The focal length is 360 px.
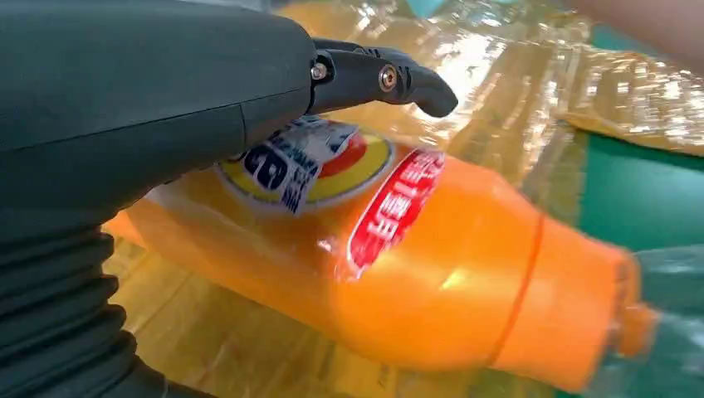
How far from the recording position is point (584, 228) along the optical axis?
164 mm

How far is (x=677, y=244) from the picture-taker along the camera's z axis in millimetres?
159

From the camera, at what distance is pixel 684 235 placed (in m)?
0.162

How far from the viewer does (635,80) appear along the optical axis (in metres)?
0.231

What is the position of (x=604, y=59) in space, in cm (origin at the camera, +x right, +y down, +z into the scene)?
(17.4, -10.0, 24.8)

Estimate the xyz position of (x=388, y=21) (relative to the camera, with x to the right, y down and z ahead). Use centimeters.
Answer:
(2.5, -14.5, 28.7)

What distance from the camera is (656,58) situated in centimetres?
24.4

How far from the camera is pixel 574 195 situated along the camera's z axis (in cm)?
17.7

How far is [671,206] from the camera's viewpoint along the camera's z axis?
172 millimetres

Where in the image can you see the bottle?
[432,273]

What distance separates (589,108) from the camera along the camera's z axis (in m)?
0.215
